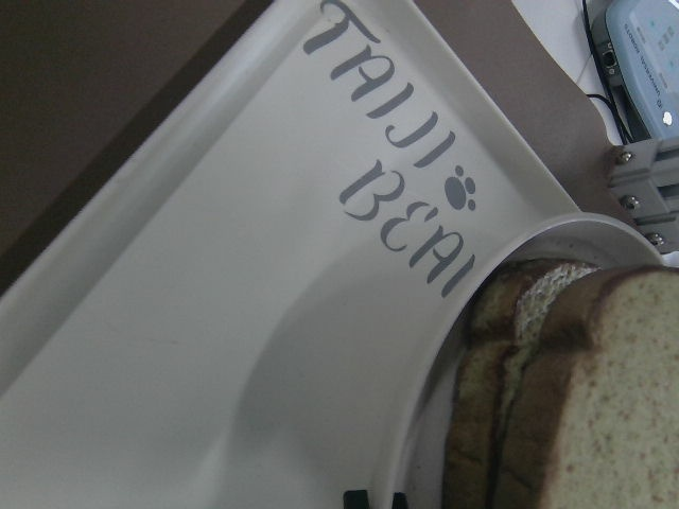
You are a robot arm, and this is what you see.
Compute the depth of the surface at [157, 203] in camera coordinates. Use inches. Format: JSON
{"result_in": 6}
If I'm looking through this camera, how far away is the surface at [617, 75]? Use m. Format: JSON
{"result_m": 0.46}
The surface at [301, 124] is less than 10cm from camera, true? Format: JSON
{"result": false}
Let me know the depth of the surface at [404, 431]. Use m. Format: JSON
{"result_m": 0.14}
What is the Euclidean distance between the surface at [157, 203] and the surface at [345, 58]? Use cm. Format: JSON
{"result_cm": 9}
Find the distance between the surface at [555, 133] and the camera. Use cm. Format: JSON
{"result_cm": 26}
